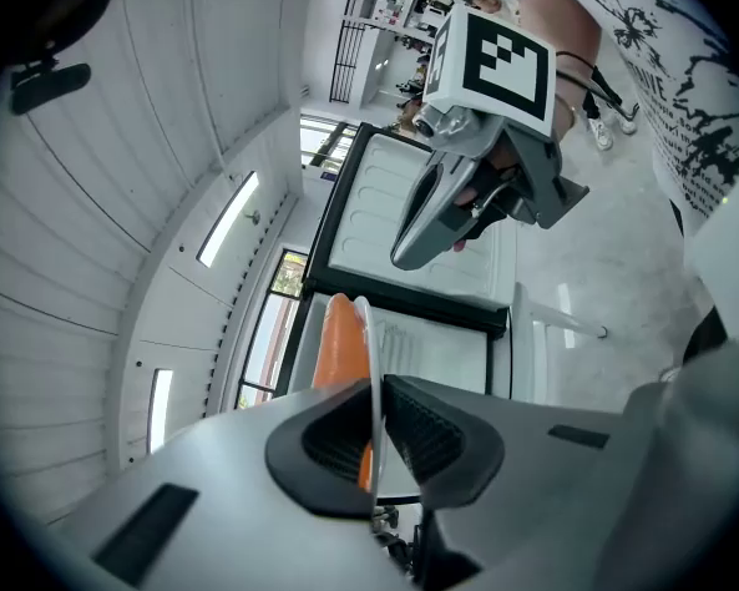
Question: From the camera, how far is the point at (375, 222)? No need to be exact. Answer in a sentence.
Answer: The camera is separated from the point at (375, 222) by 35 centimeters.

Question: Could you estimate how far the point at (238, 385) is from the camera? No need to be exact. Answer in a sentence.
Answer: The point at (238, 385) is at a depth of 276 centimeters.

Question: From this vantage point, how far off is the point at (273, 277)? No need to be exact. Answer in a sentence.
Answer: From the look of it, the point at (273, 277) is 340 centimeters from the camera.

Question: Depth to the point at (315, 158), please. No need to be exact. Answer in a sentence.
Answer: In this image, the depth of the point at (315, 158) is roughly 475 centimeters.

